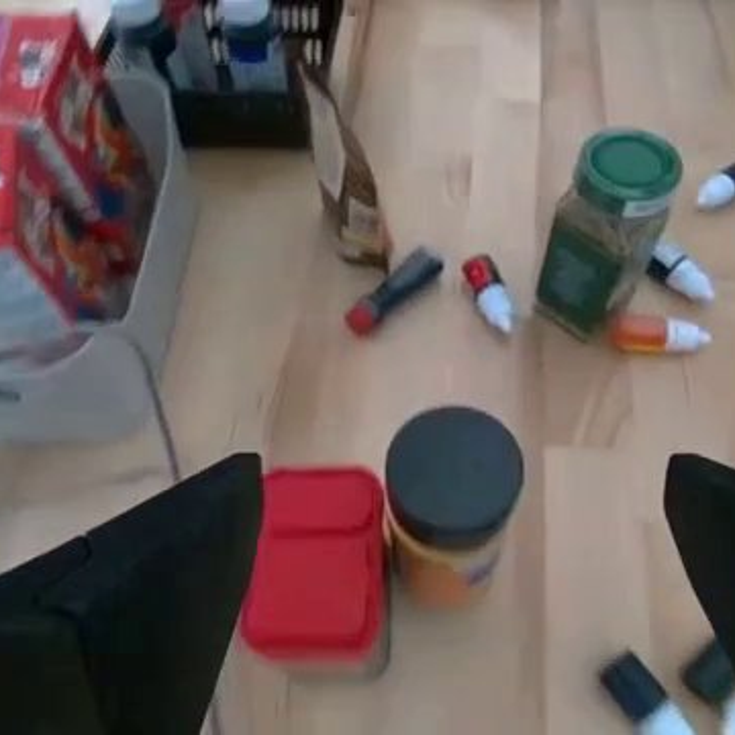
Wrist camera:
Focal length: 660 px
Input: Is the gripper's right side, from the camera's view, the side facing the seasoning jar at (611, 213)?
Output: yes
Input: Coming at the seasoning jar from the side nearest the gripper: is that from the right or left in the image?
Output: left
